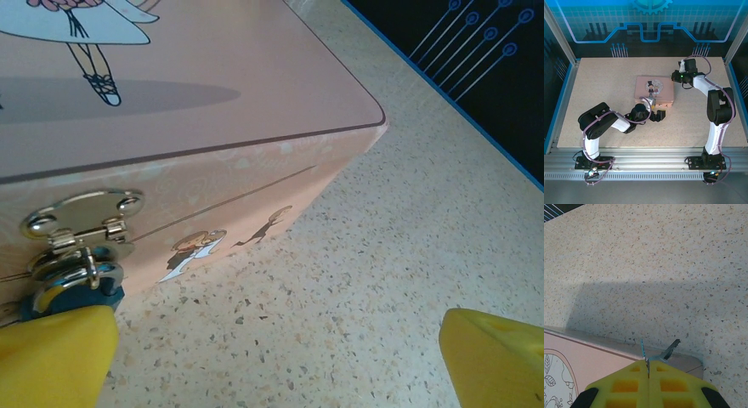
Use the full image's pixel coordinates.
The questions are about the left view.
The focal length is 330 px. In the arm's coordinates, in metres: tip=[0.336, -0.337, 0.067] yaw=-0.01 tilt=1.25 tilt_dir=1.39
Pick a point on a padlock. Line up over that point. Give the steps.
Padlock: pixel (75, 285)
Where the gripper would land: (213, 373)
Error right in the picture ~ -0.052 m
Error up in the picture ~ -0.002 m
Picture right, in the arm's axes = (cos(yaw), sin(yaw)) = (cos(-0.01), sin(-0.01)) = (1.000, -0.010)
Picture up, in the arm's axes = (-sin(yaw), cos(yaw)) = (0.010, 1.000)
Move = error right * picture right + error up * picture up = -0.052 * (1.000, -0.010) + (-0.002) * (0.010, 1.000) = (-0.052, -0.001) m
Target = tip + move = (0.336, -0.337) + (-0.052, -0.001) = (0.284, -0.338) m
Distance to move = sqrt((-0.052)**2 + (-0.001)**2) = 0.052 m
Lined up before the move (within 0.02 m)? 0.052 >= 0.02, so no
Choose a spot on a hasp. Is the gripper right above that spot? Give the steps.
Hasp: pixel (81, 211)
Where the gripper would land: (213, 373)
Error right in the picture ~ -0.054 m
Error up in the picture ~ 0.004 m
Picture right, in the arm's axes = (cos(yaw), sin(yaw)) = (cos(-0.01), sin(-0.01)) = (1.000, -0.010)
Picture up, in the arm's axes = (-sin(yaw), cos(yaw)) = (0.010, 1.000)
Move = error right * picture right + error up * picture up = -0.054 * (1.000, -0.010) + 0.004 * (0.010, 1.000) = (-0.054, 0.005) m
Target = tip + move = (0.336, -0.337) + (-0.054, 0.005) = (0.282, -0.332) m
Distance to move = sqrt((-0.054)**2 + 0.005**2) = 0.054 m
Lined up (within 0.02 m)? 0.054 >= 0.02, so no
